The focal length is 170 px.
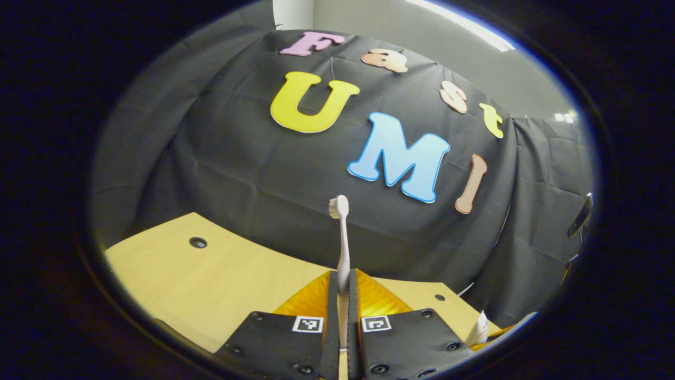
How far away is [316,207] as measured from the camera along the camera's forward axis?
0.586 meters

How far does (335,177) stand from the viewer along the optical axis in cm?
58.3

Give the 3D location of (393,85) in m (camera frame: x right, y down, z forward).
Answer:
(0.235, -0.534, 0.554)

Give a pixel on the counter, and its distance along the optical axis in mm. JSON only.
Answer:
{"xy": [222, 282], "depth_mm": 290}

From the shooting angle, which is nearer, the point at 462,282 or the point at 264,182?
the point at 264,182

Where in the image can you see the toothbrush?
[342,240]

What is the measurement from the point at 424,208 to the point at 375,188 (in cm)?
24.3

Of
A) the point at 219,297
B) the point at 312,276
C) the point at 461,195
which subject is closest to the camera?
the point at 219,297

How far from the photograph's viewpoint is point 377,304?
81 mm

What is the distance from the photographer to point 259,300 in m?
0.294

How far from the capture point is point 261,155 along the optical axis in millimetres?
545

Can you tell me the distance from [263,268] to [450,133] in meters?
0.956

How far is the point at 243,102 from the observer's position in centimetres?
50.1

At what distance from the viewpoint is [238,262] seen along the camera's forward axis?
1.327 feet

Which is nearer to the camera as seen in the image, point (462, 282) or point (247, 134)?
point (247, 134)

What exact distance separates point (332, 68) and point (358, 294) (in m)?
0.799

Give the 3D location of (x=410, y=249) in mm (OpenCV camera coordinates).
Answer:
(307, 264, 645)

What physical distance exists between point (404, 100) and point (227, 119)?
730mm

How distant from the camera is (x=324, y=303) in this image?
83 millimetres
